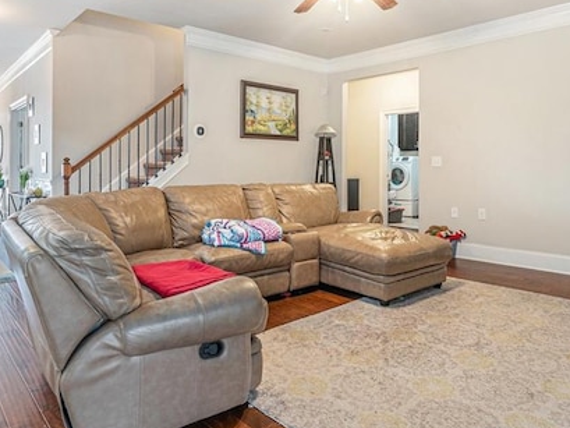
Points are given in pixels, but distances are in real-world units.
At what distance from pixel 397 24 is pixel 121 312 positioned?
4.43 m

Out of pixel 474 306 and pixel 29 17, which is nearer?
pixel 474 306

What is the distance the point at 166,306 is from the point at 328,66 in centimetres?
567

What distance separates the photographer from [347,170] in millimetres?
7818

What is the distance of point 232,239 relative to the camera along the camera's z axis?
141 inches

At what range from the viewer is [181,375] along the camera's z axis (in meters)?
1.85

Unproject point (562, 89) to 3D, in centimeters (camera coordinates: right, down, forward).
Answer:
(285, -128, 444)

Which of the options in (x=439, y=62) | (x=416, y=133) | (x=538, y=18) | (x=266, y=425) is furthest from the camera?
(x=416, y=133)

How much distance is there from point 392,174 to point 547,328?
613 cm

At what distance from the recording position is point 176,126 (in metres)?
6.14

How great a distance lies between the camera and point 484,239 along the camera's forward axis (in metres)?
5.18

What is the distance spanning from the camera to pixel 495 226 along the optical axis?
200 inches

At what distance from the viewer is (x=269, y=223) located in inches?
154

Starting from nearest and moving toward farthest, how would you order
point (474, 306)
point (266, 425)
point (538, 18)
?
1. point (266, 425)
2. point (474, 306)
3. point (538, 18)

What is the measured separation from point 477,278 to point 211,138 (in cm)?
347

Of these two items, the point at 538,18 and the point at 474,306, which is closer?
the point at 474,306

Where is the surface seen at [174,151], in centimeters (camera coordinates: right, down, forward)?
(-142, -82, 575)

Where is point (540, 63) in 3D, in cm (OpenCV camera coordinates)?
(271, -160, 457)

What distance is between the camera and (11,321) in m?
3.27

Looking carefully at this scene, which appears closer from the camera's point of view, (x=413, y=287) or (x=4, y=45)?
(x=413, y=287)

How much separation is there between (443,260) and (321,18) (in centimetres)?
283

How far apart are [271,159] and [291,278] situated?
2.80m

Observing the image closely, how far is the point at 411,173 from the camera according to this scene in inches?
345
